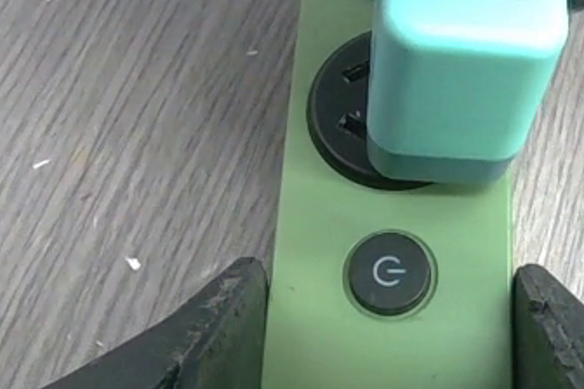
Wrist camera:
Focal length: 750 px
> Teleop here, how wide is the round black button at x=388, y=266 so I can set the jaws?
1.5 cm.
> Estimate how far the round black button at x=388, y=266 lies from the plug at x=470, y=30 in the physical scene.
5.2 cm.
